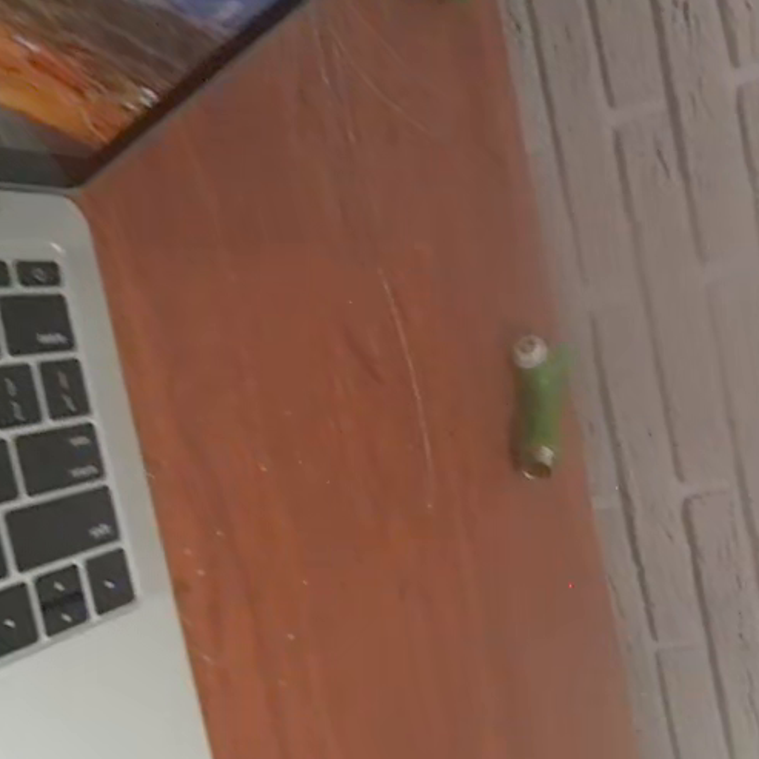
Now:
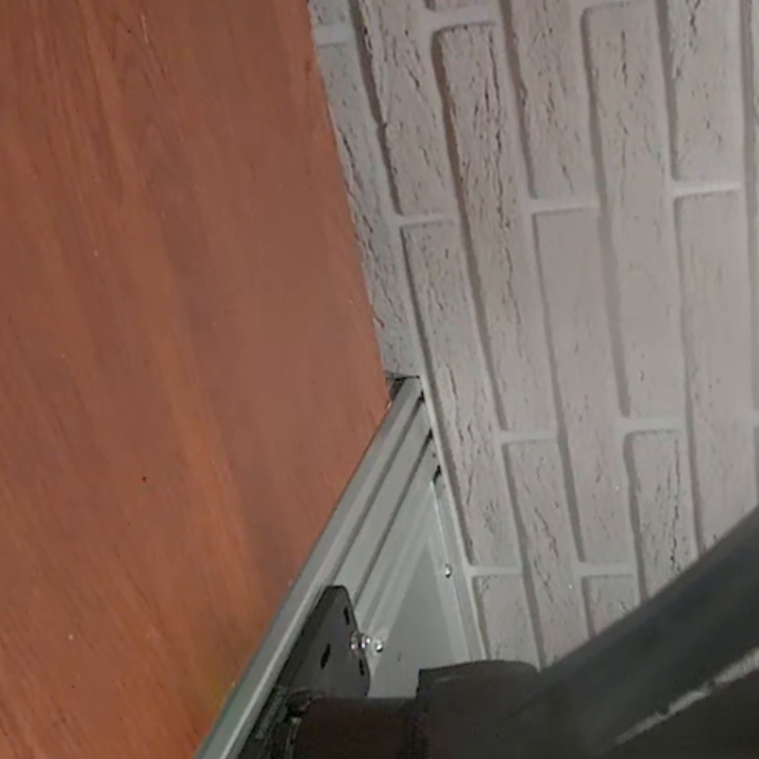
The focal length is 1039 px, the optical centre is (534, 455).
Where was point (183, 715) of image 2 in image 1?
out of view
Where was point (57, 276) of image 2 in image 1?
[432, 699]
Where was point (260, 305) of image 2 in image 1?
[555, 719]
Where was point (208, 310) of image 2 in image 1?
[520, 723]
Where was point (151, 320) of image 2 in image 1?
[485, 732]
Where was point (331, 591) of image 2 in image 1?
out of view
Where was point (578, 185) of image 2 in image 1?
out of view
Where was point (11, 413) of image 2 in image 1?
out of view
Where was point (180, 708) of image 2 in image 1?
out of view
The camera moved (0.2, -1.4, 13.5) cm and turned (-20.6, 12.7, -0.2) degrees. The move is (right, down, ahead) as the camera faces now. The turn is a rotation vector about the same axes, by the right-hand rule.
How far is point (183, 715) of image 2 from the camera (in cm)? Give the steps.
Same point in image 1: out of view, so can't triangulate
Depth ≈ 42.2 cm
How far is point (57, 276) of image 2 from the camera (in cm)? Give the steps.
Same point in image 1: (432, 699)
Lens distortion: small, but non-square pixels can throw off triangulation
Depth ≈ 36.0 cm
